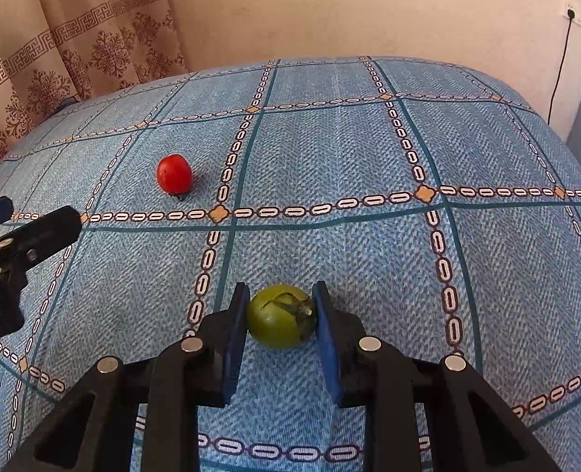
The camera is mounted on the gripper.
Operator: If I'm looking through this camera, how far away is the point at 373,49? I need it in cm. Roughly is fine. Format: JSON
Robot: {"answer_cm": 76}
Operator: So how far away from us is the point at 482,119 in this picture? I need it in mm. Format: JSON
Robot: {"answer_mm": 189}
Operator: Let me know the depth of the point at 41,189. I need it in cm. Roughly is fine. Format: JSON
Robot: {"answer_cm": 21}
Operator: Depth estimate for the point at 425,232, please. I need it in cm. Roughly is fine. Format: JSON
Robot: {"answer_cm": 14}
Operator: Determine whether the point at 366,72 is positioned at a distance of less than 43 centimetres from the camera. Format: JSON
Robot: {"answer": true}
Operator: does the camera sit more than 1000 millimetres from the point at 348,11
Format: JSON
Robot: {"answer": false}
